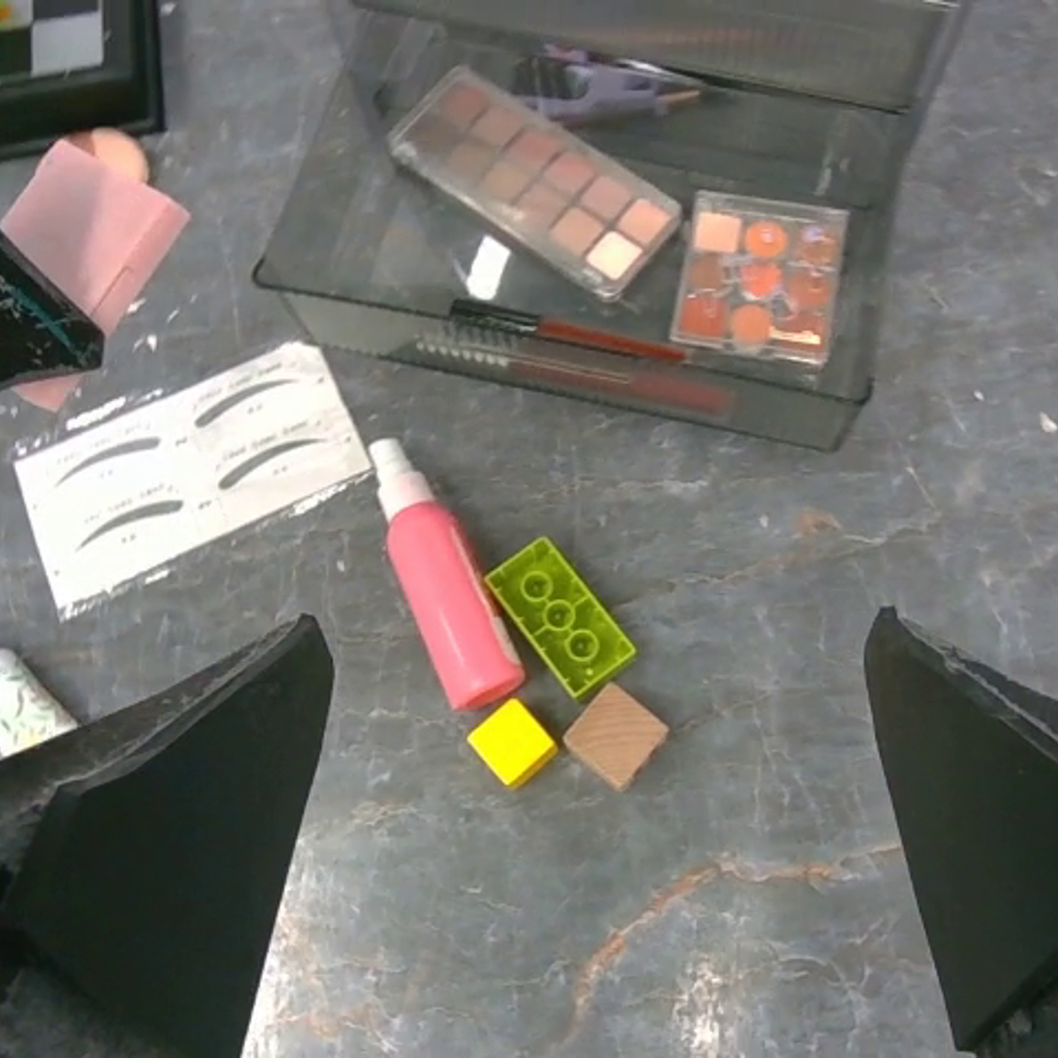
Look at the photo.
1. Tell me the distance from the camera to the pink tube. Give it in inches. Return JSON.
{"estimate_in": 15.4}
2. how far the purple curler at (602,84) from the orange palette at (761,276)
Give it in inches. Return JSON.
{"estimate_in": 4.4}
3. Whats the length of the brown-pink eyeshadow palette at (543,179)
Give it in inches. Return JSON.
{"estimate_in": 5.1}
